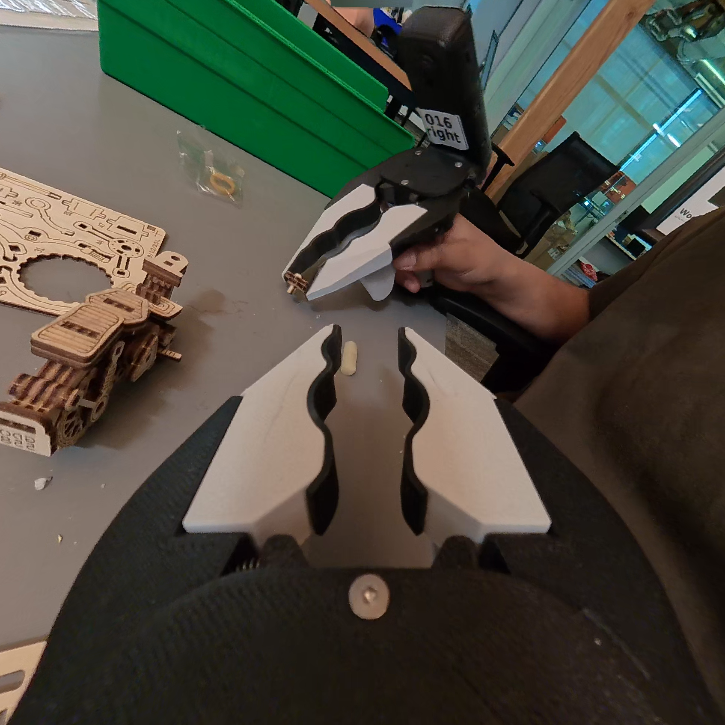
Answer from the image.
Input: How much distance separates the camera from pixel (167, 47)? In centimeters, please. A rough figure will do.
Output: 30 centimeters
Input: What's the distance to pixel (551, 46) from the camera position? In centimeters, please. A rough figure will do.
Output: 419 centimeters
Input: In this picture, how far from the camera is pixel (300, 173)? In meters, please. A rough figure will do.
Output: 0.38 meters
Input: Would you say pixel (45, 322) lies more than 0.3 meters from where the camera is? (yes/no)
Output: no
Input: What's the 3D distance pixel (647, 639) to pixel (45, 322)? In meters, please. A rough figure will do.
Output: 0.22 meters
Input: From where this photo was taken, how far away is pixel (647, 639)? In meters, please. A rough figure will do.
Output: 0.05 meters
